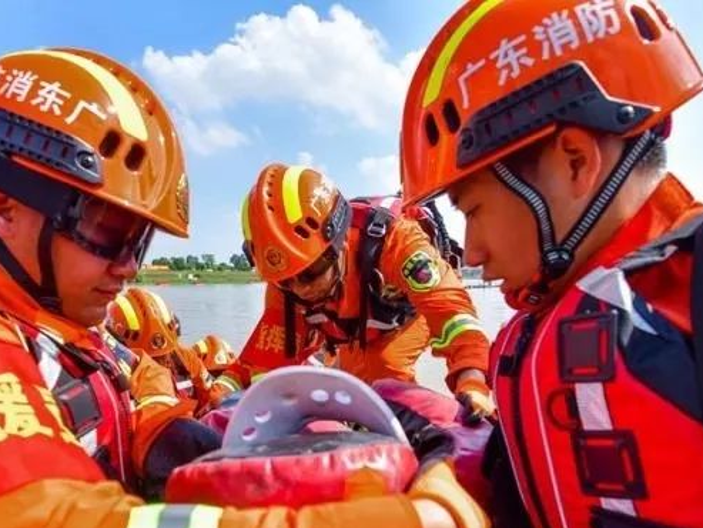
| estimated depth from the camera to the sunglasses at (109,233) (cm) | 96 |
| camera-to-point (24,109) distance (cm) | 91 |
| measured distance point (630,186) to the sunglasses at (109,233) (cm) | 54 |
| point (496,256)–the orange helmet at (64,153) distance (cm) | 45 |
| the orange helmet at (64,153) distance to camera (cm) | 90 |
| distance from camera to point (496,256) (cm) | 85 |
